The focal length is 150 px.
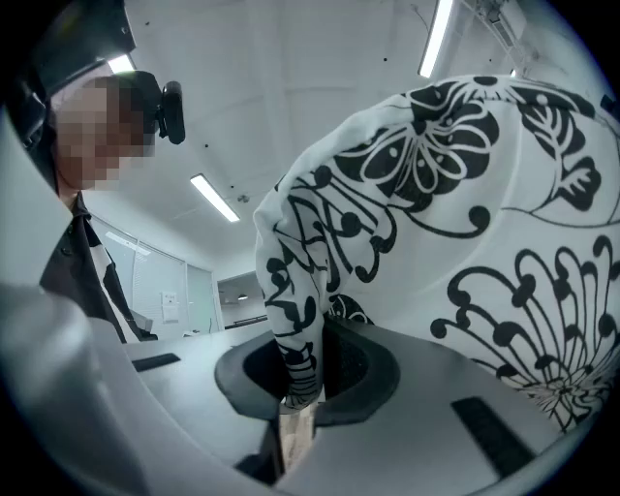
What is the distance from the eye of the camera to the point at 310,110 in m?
2.20

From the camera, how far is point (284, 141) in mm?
2687

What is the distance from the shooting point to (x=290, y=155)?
3.03 metres

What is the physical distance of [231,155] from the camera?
2.59m

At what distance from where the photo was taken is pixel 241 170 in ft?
9.80

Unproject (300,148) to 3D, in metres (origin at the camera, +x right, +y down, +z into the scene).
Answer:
(-0.193, -2.224, 2.932)

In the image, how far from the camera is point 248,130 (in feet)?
7.38

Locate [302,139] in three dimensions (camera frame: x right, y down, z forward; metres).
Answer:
(-0.143, -2.335, 2.731)

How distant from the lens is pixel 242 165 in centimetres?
288.3

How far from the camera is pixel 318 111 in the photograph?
2237mm

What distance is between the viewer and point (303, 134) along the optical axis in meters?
2.63
